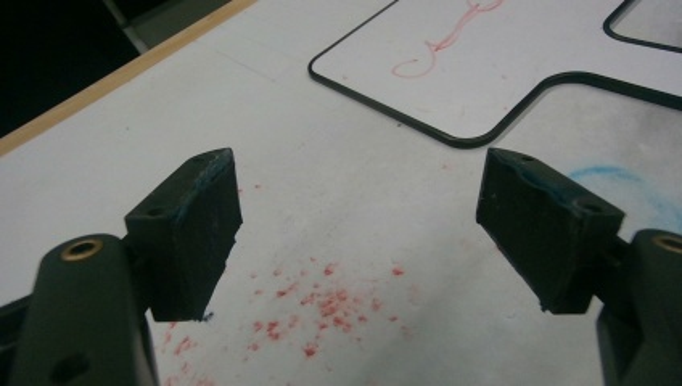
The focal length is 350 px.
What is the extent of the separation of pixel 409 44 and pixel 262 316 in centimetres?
21.4

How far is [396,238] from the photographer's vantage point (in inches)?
6.60

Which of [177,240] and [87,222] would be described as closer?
[177,240]

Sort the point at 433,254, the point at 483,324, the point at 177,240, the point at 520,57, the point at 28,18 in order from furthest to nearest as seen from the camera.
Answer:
the point at 28,18, the point at 520,57, the point at 433,254, the point at 483,324, the point at 177,240

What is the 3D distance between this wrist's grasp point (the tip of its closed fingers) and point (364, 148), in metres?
0.10

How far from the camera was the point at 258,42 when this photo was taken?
33.0cm

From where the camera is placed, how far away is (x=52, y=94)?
1397 millimetres

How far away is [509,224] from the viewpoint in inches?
3.87

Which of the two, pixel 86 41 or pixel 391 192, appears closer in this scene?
pixel 391 192

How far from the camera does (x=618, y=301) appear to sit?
71 millimetres

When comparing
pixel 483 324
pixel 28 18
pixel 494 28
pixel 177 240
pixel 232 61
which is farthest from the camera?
pixel 28 18

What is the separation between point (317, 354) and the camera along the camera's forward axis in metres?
0.14

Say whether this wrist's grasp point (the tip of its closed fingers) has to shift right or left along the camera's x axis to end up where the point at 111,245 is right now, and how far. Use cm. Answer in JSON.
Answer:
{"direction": "left", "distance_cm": 5.3}

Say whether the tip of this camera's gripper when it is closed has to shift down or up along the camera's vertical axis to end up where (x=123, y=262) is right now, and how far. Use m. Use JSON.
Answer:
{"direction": "down", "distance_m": 0.018}

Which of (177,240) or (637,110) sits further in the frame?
(637,110)

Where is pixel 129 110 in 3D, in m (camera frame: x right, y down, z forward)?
(-0.188, -0.074, 0.309)

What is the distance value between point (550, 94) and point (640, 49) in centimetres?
5.7

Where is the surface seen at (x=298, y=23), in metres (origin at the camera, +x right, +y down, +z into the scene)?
(-0.041, -0.164, 0.335)

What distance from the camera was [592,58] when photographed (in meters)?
0.20

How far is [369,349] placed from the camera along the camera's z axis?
140 millimetres

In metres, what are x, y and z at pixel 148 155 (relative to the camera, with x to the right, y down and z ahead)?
(-0.144, -0.029, 0.259)

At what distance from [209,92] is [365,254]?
0.691ft

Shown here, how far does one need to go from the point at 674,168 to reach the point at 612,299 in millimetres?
130

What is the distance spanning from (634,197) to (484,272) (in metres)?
0.07

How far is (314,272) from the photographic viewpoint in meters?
0.17

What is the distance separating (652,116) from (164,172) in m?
0.29

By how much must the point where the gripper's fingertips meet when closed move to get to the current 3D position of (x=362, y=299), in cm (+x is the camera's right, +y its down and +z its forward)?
(0.5, 5.1, 4.5)
